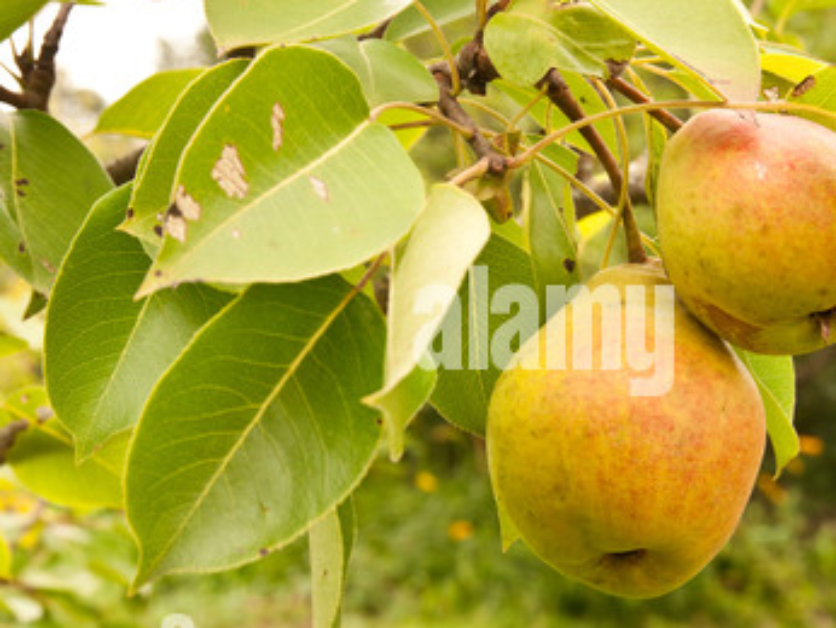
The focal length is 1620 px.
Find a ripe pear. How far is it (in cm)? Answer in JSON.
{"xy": [624, 438], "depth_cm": 39.2}
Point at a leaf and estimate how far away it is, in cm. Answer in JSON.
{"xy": [254, 428], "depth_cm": 37.9}
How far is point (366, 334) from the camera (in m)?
0.391
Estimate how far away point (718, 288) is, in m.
0.395
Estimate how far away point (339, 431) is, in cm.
38.2
